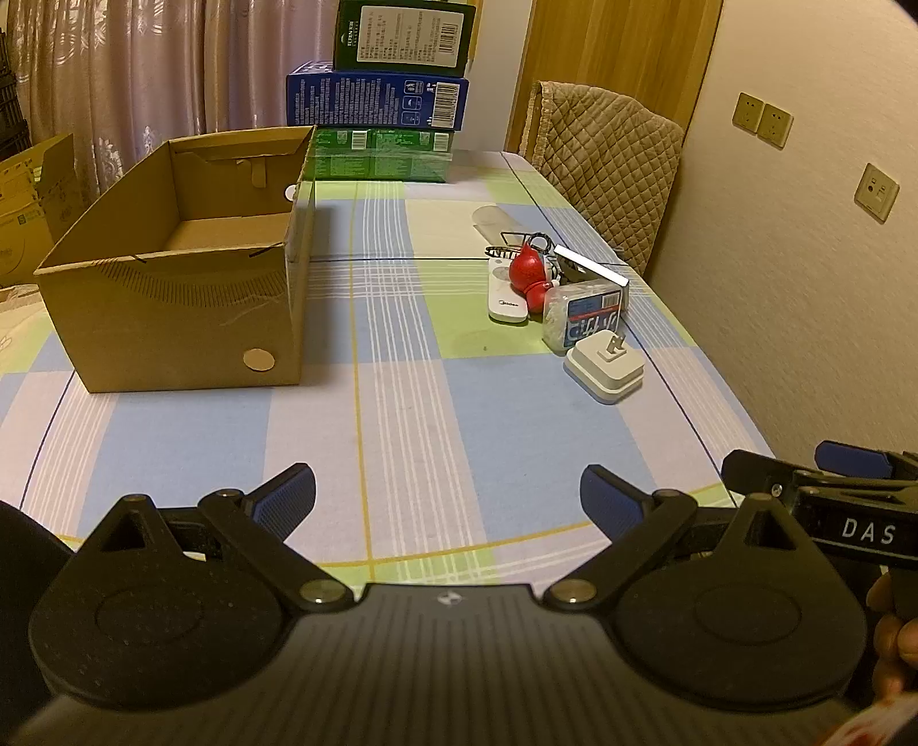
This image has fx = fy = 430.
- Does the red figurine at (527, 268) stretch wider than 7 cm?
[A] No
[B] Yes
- A
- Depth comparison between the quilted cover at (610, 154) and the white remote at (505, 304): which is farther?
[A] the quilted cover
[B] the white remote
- A
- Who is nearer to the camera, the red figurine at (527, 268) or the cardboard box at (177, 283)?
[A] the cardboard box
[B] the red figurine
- A
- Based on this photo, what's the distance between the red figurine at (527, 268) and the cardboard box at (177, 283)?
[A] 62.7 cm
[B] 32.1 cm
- B
